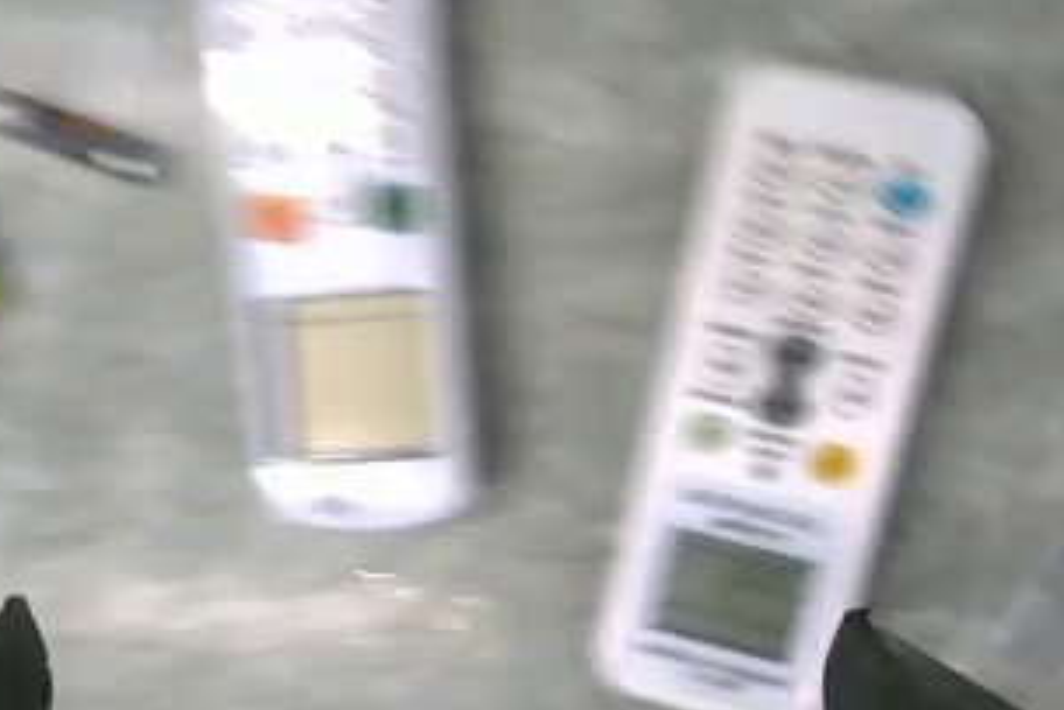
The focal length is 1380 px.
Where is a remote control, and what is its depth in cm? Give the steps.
Position in the image: (838, 183)
Opposite edges: (660, 363), (911, 427)
Size in pixels = sqrt((911 - 660)**2 + (427 - 363)**2) = 259 px
Physical size ~ 5.0 cm
Distance from the camera = focal length * physical size / size in pixels = 1380 * 5.0 / 259 = 26.6 cm
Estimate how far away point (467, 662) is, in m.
0.325
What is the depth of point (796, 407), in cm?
26.8
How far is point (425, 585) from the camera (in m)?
0.324
